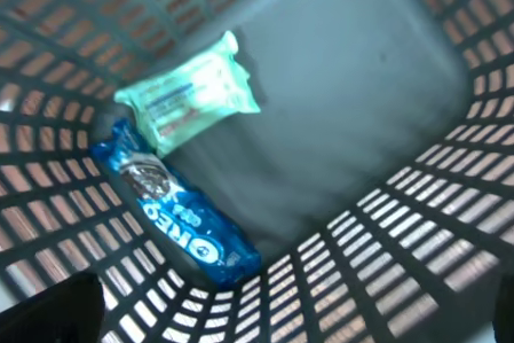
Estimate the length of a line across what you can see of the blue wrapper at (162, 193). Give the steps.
Actual span ≈ 18.3 cm
Edge pixels: (108, 141), (247, 275)
Apparent span = √((247 − 108)² + (275 − 141)²) = 193 px
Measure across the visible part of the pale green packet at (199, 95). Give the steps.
Actual span ≈ 11.8 cm
Edge pixels: (138, 129), (246, 70)
Apparent span = √((246 − 138)² + (129 − 70)²) = 123 px
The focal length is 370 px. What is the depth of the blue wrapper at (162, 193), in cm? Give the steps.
Distance = focal length × actual span / apparent span = 370 × 18.3 / 193 = 35.1 cm
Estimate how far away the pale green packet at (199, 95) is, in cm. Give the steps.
Distance = focal length × actual span / apparent span = 370 × 11.8 / 123 = 35.5 cm
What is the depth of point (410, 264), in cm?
21.9
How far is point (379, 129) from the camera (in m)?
0.38
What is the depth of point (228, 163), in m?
0.38
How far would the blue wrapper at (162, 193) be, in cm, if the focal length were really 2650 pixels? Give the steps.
Distance = focal length × actual span / apparent span = 2650 × 18.3 / 193 = 251.3 cm
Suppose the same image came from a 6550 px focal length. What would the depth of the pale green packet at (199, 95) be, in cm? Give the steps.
Distance = focal length × actual span / apparent span = 6550 × 11.8 / 123 = 628.4 cm
